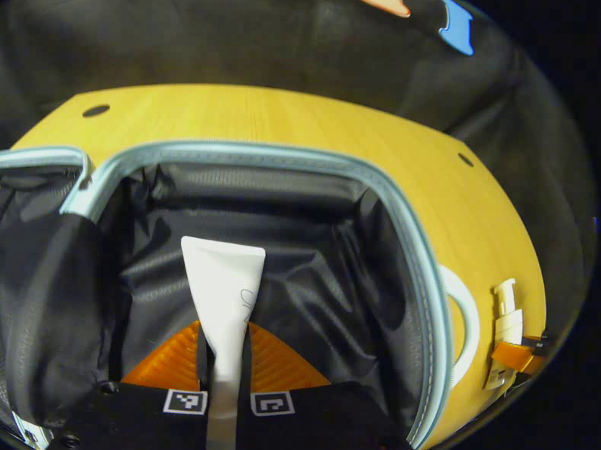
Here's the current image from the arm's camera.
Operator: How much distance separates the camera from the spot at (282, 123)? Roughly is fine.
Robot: 37 centimeters
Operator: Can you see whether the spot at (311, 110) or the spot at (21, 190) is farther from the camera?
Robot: the spot at (311, 110)
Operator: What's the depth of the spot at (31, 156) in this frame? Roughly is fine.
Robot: 11 centimeters
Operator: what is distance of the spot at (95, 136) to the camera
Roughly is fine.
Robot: 24 centimeters
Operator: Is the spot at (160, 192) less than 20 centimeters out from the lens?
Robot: yes
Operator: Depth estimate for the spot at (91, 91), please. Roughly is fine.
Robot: 34 centimeters
